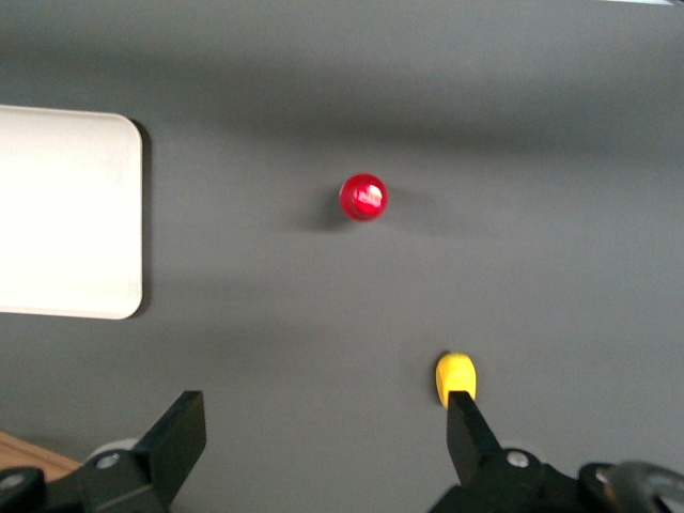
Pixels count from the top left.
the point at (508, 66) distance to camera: 52.5 cm
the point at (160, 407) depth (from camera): 58.1 cm
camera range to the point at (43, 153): 52.7 cm
